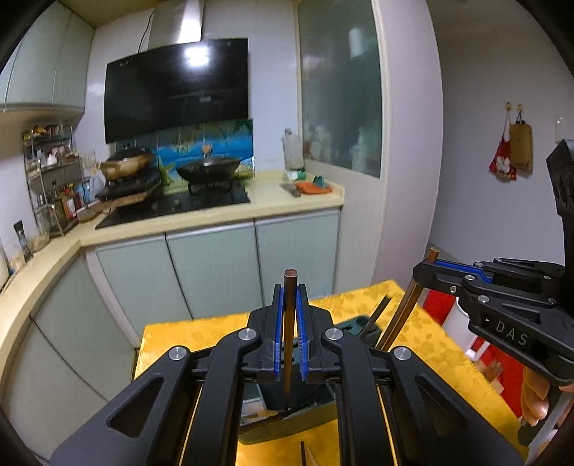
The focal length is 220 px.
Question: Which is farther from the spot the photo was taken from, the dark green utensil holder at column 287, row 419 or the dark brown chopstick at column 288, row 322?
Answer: The dark green utensil holder

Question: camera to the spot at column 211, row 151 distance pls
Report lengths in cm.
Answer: 95 cm

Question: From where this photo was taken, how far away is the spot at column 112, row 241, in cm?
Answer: 70 cm

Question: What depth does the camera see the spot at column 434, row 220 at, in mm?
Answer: 1847 mm

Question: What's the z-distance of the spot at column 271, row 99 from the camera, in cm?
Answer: 115 cm

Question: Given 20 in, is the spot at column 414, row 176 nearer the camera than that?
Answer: No

